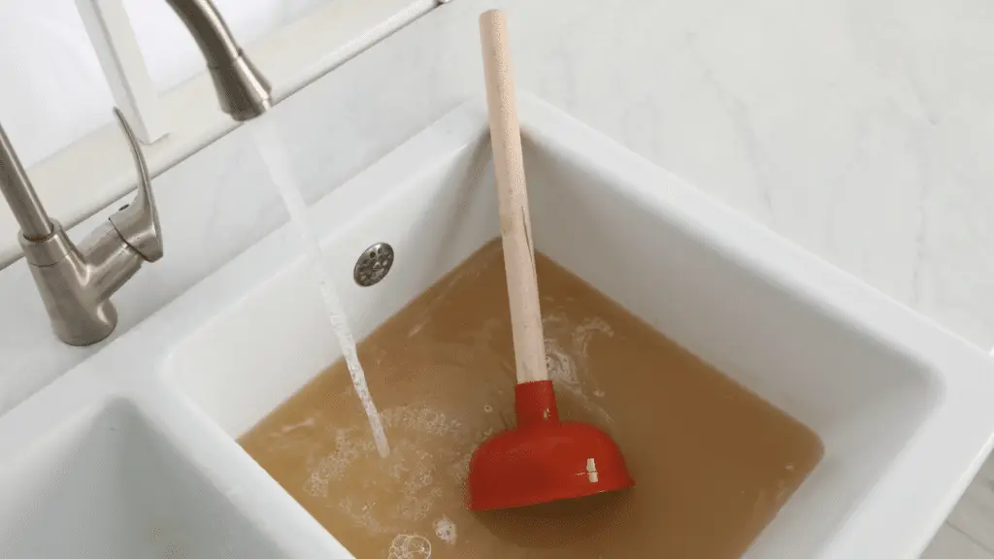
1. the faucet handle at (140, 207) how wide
3.5 cm
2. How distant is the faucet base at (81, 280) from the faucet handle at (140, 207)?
7.2 cm
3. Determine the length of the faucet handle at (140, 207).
11.9 cm
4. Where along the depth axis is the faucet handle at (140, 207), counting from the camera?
99.4 cm
